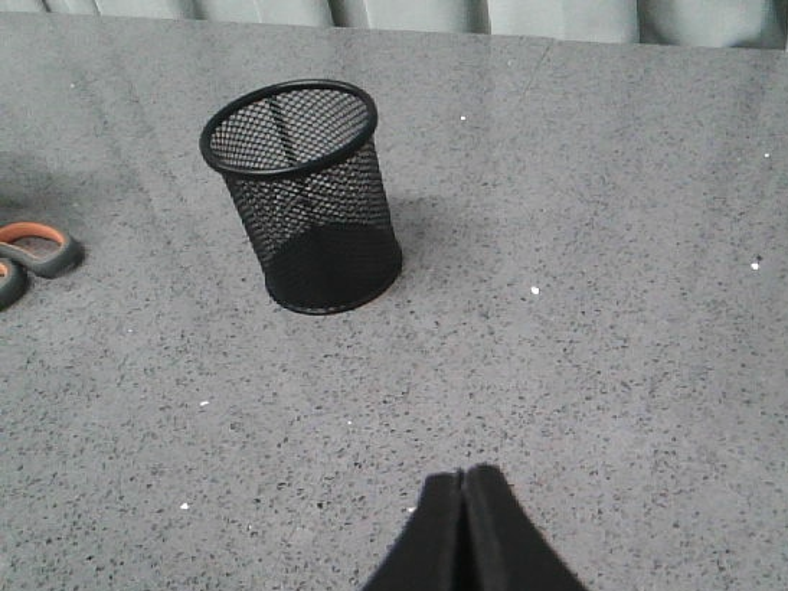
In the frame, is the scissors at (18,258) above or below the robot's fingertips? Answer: above
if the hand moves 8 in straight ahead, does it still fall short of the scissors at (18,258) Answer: yep
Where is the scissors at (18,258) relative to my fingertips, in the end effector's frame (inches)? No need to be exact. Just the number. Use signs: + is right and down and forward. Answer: [-11, 2, 13]
